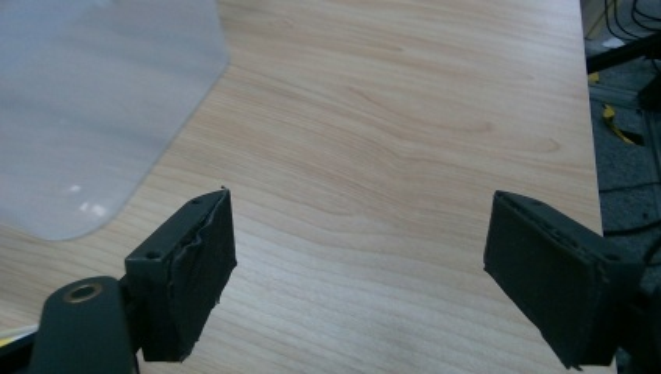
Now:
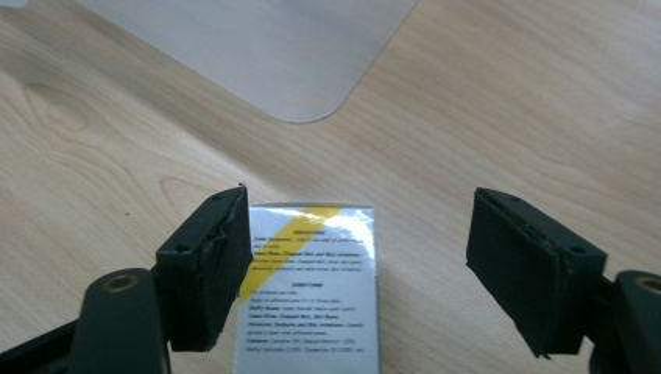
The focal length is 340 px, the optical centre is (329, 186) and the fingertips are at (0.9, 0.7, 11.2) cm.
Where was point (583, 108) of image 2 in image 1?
[364, 156]
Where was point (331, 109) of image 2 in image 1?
[109, 216]
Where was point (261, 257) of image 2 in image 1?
out of view
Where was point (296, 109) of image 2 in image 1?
[70, 225]
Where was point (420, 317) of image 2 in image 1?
out of view
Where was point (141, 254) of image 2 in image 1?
out of view
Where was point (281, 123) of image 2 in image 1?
[53, 243]
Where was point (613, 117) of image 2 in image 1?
[393, 158]
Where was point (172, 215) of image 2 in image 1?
out of view
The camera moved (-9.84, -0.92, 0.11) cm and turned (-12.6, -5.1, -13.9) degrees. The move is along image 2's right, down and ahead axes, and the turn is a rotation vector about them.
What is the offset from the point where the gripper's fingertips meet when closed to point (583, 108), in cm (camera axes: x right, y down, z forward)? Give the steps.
Same point in image 1: (364, 156)
Lens distortion: small
Without the rotation = (364, 156) rotated by (12.6, 5.1, 13.9) degrees = (413, 91)
Parallax in x = 413 - 583 = -170 px
Pixels from centre = 413 - 329 = 84 px
Depth = (focal length * move right - pixels from centre * move ahead) / parallax = (340 * (-9.84) - 84 * 0.11) / (-170) = (-3345.6 - 9.24) / (-170) = -3354.84 / (-170) = 19.7 cm
Right of the camera ~ 14.9 cm
Down from the camera ~ -4.6 cm
From the fingertips = (right, down, depth) - fingertips = (14.9, -4.6, 19.7) - (0.9, 0.7, 11.2) = (14.0, -5.3, 8.5) cm
Between the fingers? no
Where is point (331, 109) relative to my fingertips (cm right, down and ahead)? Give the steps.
Same point in image 1: (109, 216)
Lens distortion: small
Without the rotation = (109, 216) rotated by (12.6, 5.1, 13.9) degrees = (154, 93)
Parallax in x = 154 - 331 = -177 px
Pixels from centre = 154 - 329 = -175 px
Depth = (focal length * move right - pixels from centre * move ahead) / parallax = (340 * (-9.84) - (-175) * 0.11) / (-177) = (-3345.6 - (-19.25)) / (-177) = -3326.35 / (-177) = 18.8 cm
Right of the camera = (x - centre x) * depth / focal length = (331 - 329) * 18.8 / 340 = 0.1 cm
Down from the camera = (y - centre y) * depth / focal length = (109 - 186) * 18.8 / 340 = -4.3 cm
From the fingertips = (right, down, depth) - fingertips = (0.1, -4.3, 18.8) - (0.9, 0.7, 11.2) = (-0.8, -5.0, 7.6) cm
Between the fingers? no
